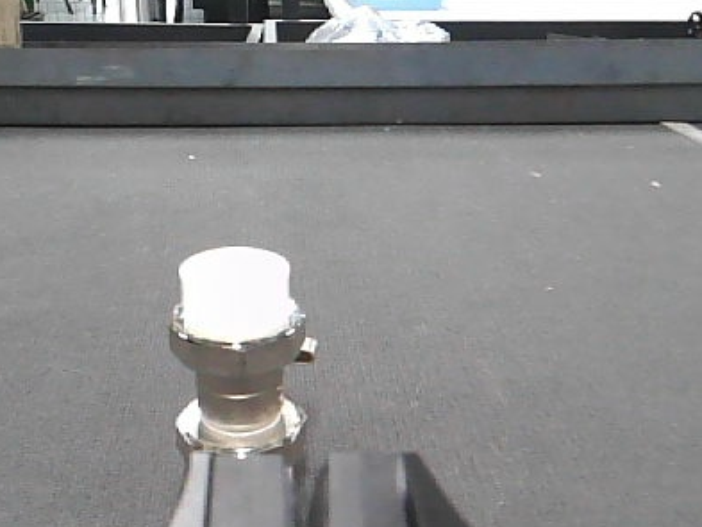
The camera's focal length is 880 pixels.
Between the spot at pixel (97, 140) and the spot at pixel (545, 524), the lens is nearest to the spot at pixel (545, 524).
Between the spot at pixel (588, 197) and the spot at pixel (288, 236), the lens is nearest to the spot at pixel (288, 236).
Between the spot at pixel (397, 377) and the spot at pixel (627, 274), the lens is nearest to the spot at pixel (397, 377).
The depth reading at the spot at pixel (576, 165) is 79.5 cm.
